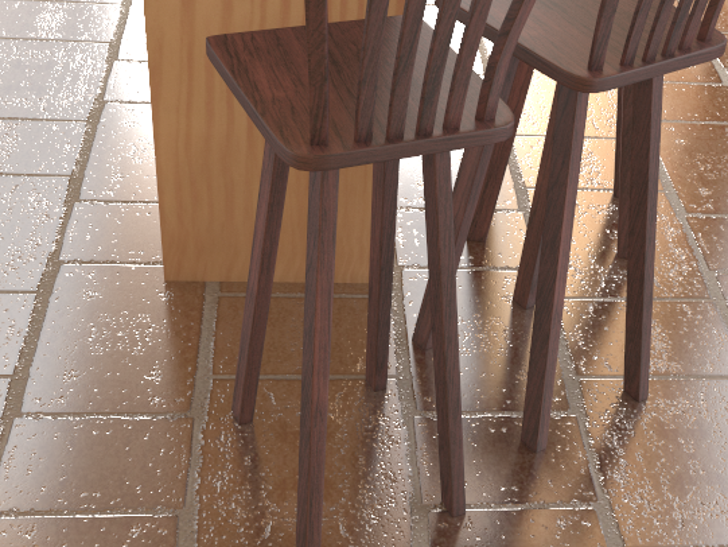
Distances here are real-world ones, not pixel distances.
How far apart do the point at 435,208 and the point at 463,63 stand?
1.02 feet

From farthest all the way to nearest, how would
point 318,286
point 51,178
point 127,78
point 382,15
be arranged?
point 127,78
point 51,178
point 318,286
point 382,15

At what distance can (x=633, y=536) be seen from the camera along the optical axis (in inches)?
90.2

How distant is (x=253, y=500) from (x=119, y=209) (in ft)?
3.61

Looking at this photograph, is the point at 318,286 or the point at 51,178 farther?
the point at 51,178

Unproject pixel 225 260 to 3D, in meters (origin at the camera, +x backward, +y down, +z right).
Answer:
(-2.89, -0.03, -0.33)

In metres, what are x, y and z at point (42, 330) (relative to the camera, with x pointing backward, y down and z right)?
(-2.75, 0.13, -0.71)

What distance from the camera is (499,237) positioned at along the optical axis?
3.14m

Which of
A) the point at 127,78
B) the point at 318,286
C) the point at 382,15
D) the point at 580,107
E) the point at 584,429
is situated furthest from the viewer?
the point at 127,78

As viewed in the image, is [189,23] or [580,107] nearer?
[580,107]

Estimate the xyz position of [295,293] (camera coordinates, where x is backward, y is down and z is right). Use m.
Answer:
(-2.90, 0.05, -0.16)

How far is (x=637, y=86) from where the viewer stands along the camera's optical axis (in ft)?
7.42

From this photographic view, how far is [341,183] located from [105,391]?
2.29 ft

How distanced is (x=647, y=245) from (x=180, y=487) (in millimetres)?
1053

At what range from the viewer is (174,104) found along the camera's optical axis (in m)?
2.65

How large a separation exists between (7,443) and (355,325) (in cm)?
81

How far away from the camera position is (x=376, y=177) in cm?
223

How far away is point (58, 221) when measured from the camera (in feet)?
10.2

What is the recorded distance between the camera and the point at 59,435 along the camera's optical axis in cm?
247

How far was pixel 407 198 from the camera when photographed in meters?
3.27

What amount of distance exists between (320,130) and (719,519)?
3.94 ft

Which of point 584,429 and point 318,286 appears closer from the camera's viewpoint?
point 318,286

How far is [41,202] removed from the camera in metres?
3.17
